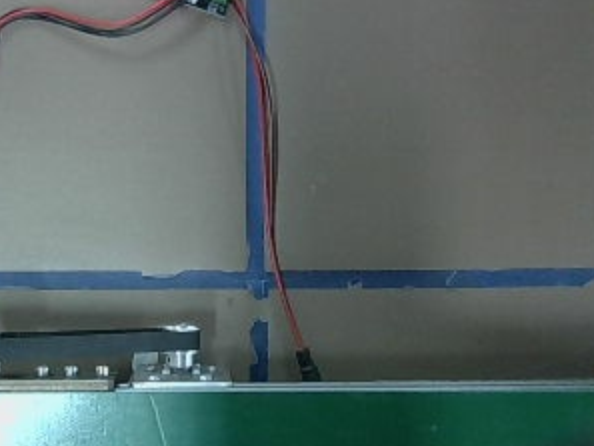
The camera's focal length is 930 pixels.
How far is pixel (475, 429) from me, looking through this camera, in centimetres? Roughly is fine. about 44 centimetres
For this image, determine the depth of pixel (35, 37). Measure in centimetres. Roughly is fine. about 49 centimetres
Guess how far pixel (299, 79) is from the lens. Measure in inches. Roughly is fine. about 20 inches
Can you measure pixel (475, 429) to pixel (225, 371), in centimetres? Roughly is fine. about 13 centimetres
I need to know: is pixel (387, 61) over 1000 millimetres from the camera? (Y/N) N
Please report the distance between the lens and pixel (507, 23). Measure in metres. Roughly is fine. about 0.52 metres
